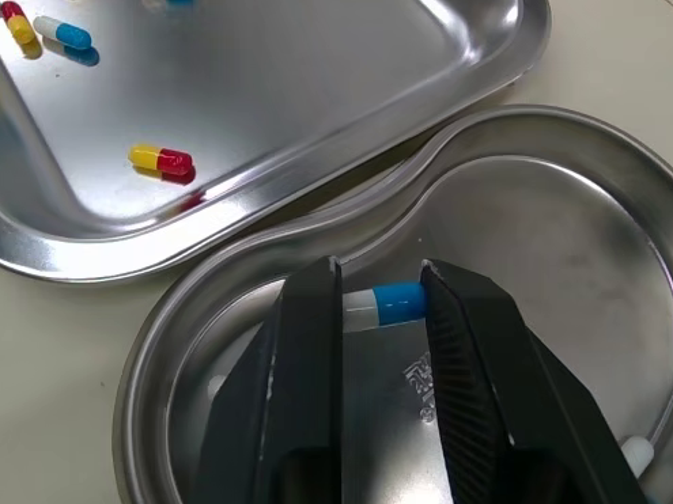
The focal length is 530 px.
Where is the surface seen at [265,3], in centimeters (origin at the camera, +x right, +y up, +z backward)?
(-2.9, 10.2, -21.4)

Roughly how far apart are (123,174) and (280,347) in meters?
0.128

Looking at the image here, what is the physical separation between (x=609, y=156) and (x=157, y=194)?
0.511ft

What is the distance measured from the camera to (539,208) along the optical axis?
181 mm

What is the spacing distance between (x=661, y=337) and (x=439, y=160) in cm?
8.7

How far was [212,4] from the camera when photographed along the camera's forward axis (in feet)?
0.693

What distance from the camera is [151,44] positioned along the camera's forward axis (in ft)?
0.655

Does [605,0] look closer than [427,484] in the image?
No

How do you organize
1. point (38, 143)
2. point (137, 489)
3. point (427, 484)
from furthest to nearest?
point (38, 143) > point (427, 484) > point (137, 489)

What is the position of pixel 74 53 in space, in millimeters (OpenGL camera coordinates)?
(-98, 74, -193)

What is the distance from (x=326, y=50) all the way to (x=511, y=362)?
0.551 ft

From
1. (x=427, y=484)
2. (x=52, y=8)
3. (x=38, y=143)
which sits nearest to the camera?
(x=427, y=484)

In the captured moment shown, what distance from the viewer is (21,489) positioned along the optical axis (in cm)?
13.4

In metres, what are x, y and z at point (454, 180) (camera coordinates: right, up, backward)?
(0.040, 0.025, -0.180)

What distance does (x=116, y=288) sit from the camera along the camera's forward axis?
15.9 centimetres

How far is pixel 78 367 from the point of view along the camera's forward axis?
14.8 cm

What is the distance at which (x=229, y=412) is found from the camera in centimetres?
6.4

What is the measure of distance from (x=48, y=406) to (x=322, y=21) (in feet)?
0.554

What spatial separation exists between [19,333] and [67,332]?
13mm

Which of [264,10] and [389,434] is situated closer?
[389,434]

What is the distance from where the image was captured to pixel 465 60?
206 mm

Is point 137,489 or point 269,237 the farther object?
point 269,237

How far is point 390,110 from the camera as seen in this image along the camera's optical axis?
0.579 ft
